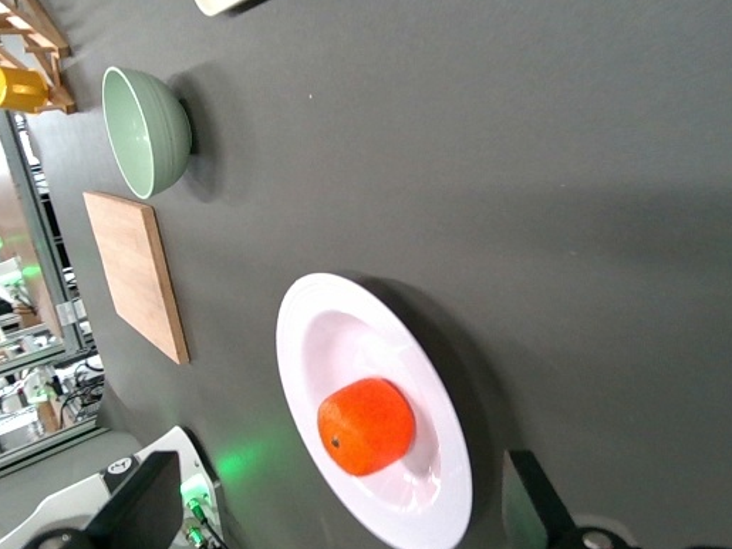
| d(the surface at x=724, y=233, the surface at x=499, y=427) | 7.0 inches |
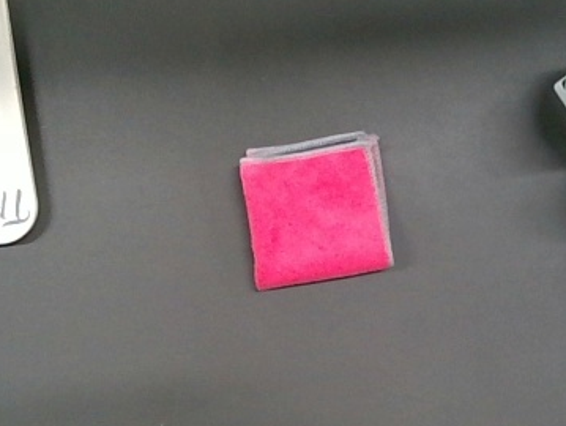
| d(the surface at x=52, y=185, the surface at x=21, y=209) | 1.4 inches |
